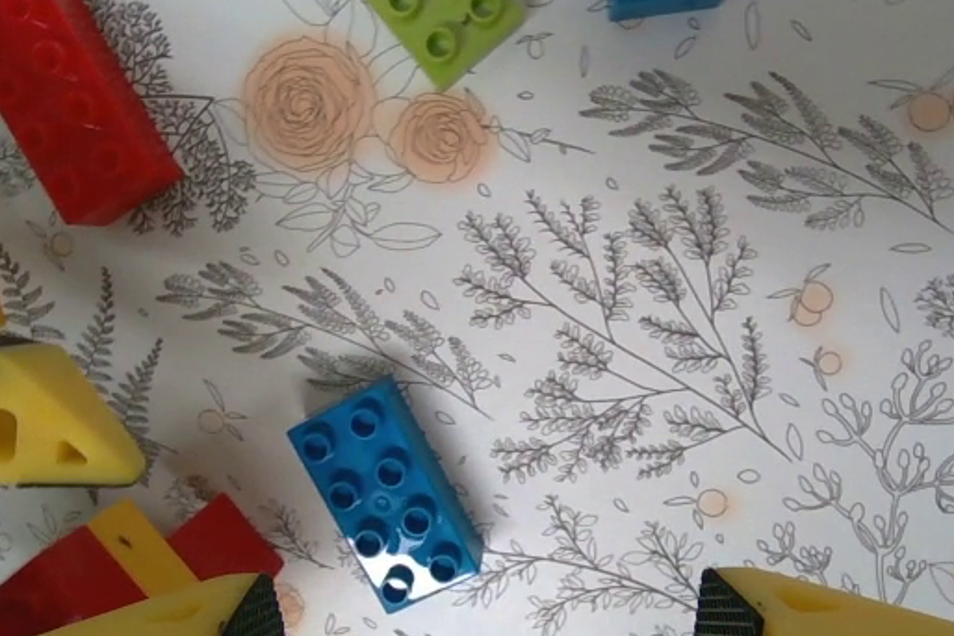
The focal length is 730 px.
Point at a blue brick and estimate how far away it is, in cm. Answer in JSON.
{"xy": [385, 488], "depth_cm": 21.1}
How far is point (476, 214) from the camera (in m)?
0.22
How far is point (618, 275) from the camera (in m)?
0.22
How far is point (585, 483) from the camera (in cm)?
22.6
